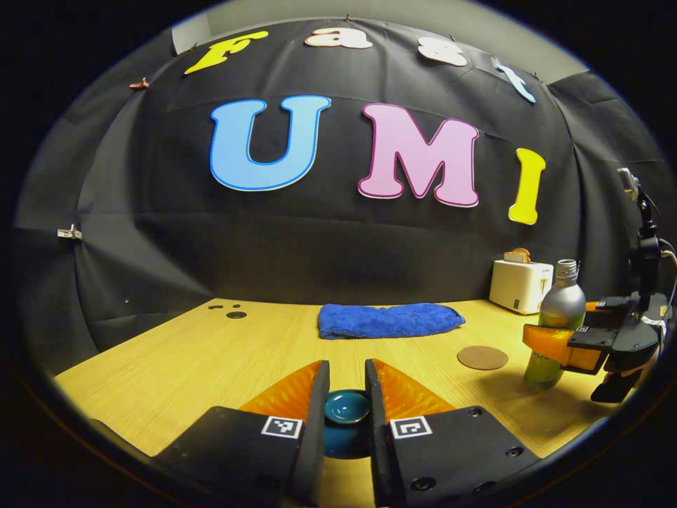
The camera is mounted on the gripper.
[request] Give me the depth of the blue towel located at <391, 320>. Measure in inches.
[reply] 18.4
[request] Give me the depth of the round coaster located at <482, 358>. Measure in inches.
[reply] 11.5
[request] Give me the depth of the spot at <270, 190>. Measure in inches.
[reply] 21.3
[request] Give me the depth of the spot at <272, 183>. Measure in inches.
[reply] 20.9
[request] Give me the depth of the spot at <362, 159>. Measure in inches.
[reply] 21.2
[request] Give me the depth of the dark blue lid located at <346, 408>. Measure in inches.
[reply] 3.4
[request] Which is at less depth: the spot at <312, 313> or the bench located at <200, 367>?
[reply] bench located at <200, 367>
